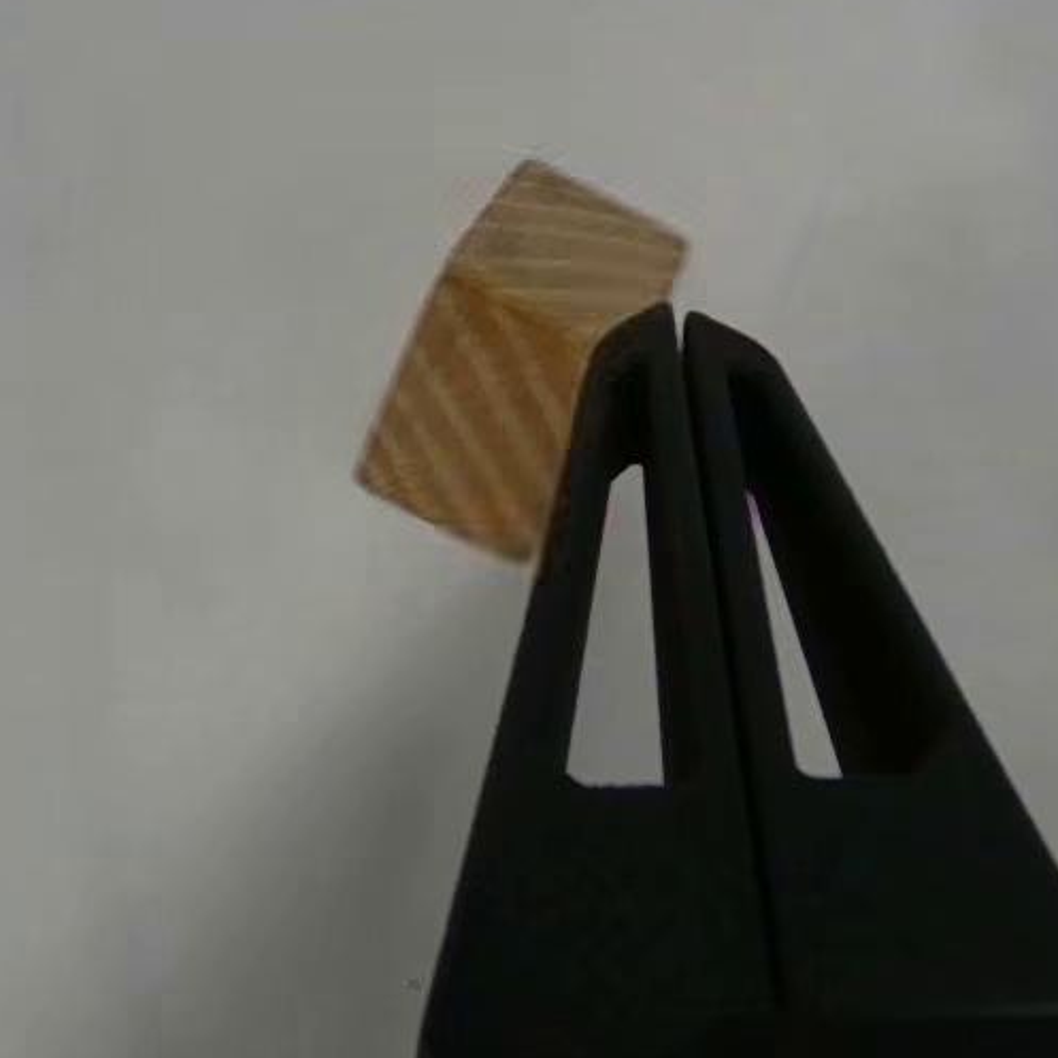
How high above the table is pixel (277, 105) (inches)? 0.0 inches
